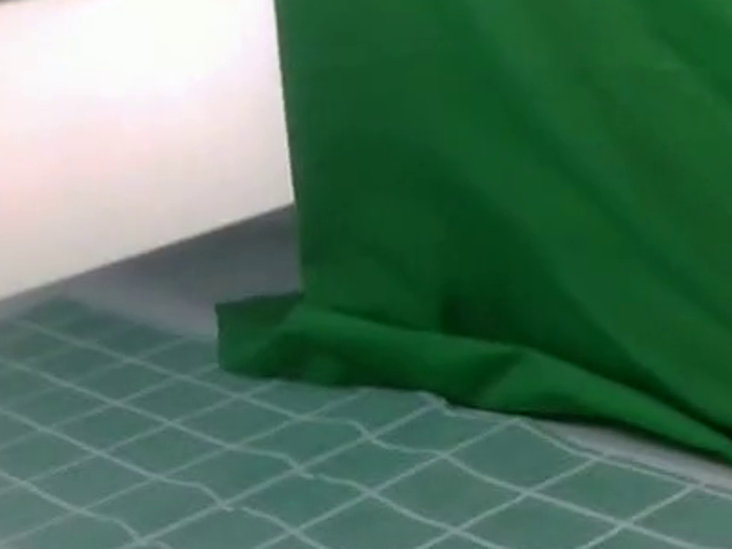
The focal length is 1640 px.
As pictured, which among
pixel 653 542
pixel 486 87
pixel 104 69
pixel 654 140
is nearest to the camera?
pixel 653 542

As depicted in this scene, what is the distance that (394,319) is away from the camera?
77.2cm

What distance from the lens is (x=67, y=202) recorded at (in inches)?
65.22

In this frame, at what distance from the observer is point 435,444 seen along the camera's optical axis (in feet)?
2.239

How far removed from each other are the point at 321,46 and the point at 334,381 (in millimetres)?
157

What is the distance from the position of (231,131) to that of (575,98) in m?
1.117

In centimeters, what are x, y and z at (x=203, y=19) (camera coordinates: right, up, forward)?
(-16.7, 26.1, 172.2)

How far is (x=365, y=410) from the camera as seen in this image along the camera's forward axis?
0.729m

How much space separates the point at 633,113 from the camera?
64.5 cm

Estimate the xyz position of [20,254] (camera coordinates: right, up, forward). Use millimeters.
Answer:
(-341, 19, 1634)

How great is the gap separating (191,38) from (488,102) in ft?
3.457

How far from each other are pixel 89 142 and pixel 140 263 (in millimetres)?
667

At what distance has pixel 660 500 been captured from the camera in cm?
60.5

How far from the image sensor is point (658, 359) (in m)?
0.656

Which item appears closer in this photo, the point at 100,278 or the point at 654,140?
the point at 654,140

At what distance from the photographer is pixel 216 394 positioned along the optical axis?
0.776 meters

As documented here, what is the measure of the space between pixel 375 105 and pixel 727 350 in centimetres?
21.5

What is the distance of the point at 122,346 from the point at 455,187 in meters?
0.227

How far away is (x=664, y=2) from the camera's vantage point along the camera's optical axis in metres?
0.623

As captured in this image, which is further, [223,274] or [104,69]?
[104,69]

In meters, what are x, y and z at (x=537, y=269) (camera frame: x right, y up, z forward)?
(0.073, 0.002, 0.702)

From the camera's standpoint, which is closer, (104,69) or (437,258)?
(437,258)

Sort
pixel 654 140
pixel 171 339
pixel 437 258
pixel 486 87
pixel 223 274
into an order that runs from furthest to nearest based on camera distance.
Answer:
pixel 223 274, pixel 171 339, pixel 437 258, pixel 486 87, pixel 654 140
